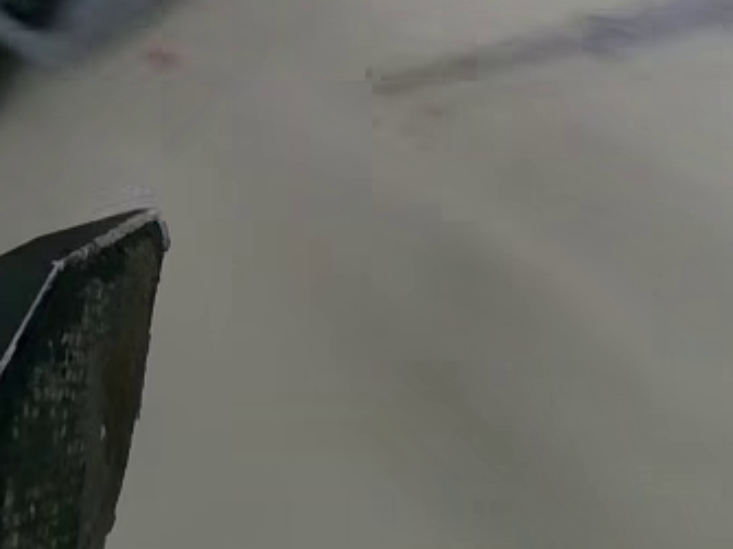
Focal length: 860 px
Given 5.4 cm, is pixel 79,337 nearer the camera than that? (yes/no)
No.
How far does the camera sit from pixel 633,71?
The depth of pixel 633,71 is 22.0 cm.
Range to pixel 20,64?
The estimated depth of pixel 20,64 from the camera is 23.5 cm.
